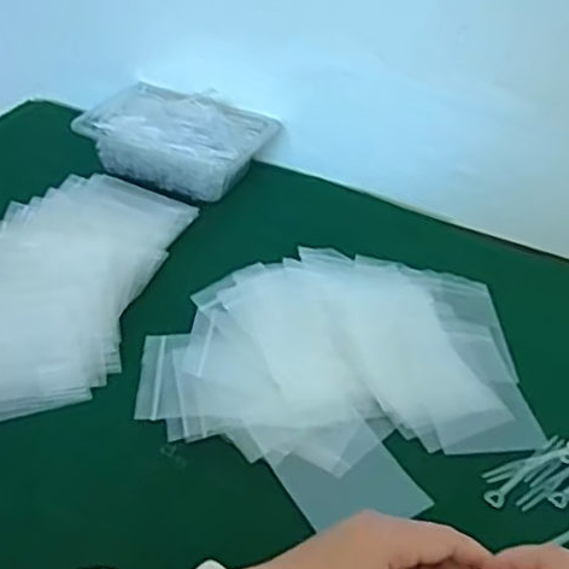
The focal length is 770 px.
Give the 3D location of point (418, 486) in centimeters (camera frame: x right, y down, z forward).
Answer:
(8.9, 13.5, 51.2)

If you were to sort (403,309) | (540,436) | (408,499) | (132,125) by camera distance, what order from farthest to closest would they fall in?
(132,125)
(403,309)
(540,436)
(408,499)

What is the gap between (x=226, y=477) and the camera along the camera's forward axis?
50.2 cm

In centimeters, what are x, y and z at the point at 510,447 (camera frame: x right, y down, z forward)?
(15.8, 11.5, 54.6)

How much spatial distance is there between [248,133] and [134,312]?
249 millimetres

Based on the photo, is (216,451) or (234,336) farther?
(234,336)

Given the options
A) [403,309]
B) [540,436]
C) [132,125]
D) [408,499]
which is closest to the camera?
[408,499]

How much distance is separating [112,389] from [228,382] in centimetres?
8.5

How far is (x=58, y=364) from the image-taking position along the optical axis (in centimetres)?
55.1

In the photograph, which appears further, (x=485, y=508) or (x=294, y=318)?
(x=294, y=318)

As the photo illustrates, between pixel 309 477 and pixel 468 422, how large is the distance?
5.15 inches

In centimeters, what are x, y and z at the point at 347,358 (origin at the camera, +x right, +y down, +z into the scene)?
(4.7, 5.6, 58.2)

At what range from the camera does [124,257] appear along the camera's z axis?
641 mm

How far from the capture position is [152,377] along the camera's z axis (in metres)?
0.544

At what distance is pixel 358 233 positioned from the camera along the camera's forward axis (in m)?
0.735

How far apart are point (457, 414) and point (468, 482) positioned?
2.22 inches

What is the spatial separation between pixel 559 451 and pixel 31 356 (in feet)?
1.257

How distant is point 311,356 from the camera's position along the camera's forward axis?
0.576 m

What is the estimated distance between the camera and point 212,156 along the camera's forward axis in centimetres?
72.8

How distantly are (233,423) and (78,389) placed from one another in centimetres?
11.7

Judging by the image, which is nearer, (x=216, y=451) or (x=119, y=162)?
(x=216, y=451)

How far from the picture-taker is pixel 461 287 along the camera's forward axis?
0.671 meters

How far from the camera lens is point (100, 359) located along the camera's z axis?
1.842 ft
